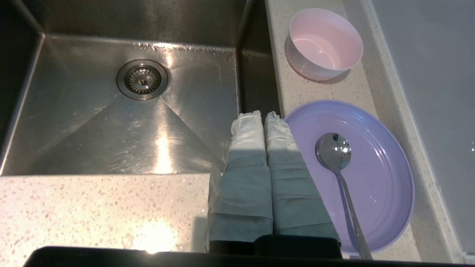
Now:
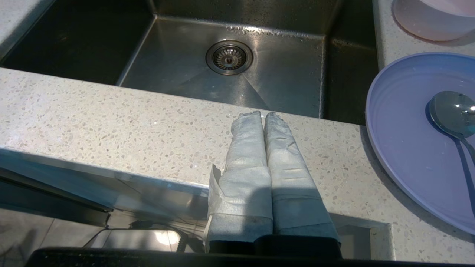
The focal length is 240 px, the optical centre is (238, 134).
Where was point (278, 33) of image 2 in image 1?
[190, 48]
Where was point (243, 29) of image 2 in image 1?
[153, 46]
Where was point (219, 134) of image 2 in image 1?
[146, 208]
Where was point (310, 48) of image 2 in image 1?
[223, 61]
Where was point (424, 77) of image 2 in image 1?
[312, 120]
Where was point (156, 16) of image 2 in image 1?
[44, 35]
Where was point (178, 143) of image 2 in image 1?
[106, 227]
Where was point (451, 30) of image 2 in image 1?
[328, 75]
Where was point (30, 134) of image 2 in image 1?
out of view
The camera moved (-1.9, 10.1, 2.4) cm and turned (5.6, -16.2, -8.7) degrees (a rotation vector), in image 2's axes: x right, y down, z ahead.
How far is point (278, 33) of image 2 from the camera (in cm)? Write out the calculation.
Match in image 1: (190, 48)
Lens distortion: small
With the camera's turn undone = (190, 48) rotated by (-5.6, 16.2, 8.7) degrees = (270, 73)
Disparity in y = 73 − 33 = 40 px
Pixels from centre = 73 − 134 = -61 px
Depth = (focal length × move down − pixels from centre × move ahead) ÷ disparity = (240 × 10.1 − (-61) × 2.4) ÷ 40 = (2424 − (-146.4)) ÷ 40 = 2570.4 ÷ 40 = 64.3 cm
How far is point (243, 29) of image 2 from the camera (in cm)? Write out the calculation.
Match in image 1: (153, 46)
Lens distortion: small
With the camera's turn undone = (153, 46) rotated by (-5.6, 16.2, 8.7) degrees = (237, 69)
Disparity in y = 69 − 29 = 40 px
Pixels from centre = 69 − 134 = -65 px
Depth = (focal length × move down − pixels from centre × move ahead) ÷ disparity = (240 × 10.1 − (-65) × 2.4) ÷ 40 = (2424 − (-156)) ÷ 40 = 2580 ÷ 40 = 64.5 cm
